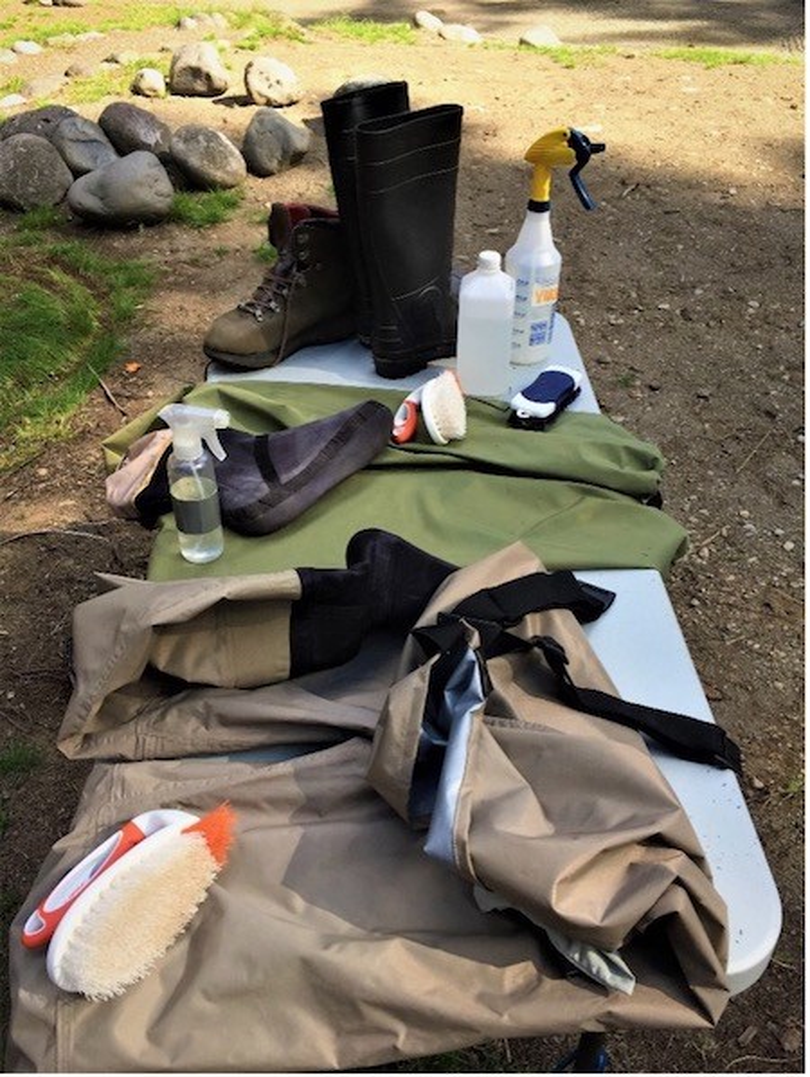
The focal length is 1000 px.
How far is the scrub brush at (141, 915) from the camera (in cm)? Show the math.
Opposite edges: (226, 806), (64, 991)
True size parallel to the image plane ≈ 25.4 cm
Size in pixels = √((226 − 64)² + (991 − 806)²) = 246 px
Distance from the camera = focal length × true size ÷ size in pixels = 1000 × 25.4 ÷ 246 = 103.3 cm
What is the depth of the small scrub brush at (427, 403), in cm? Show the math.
Opposite edges: (445, 370), (445, 445)
True size parallel to the image plane ≈ 13.8 cm
Size in pixels = 445 − 370 = 75 px
Distance from the camera = focal length × true size ÷ size in pixels = 1000 × 13.8 ÷ 75 = 184.0 cm
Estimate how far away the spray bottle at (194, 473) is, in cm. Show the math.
Opposite edges: (195, 406), (188, 562)
True size parallel to the image plane ≈ 24.8 cm
Size in pixels = √((195 − 188)² + (562 − 406)²) = 156 px
Distance from the camera = focal length × true size ÷ size in pixels = 1000 × 24.8 ÷ 156 = 159.0 cm
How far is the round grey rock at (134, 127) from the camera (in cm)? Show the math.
Opposite edges: (100, 128), (169, 128)
True size parallel to the image plane ≈ 33.0 cm
Size in pixels = 169 − 100 = 69 px
Distance from the camera = focal length × true size ÷ size in pixels = 1000 × 33.0 ÷ 69 = 478.3 cm
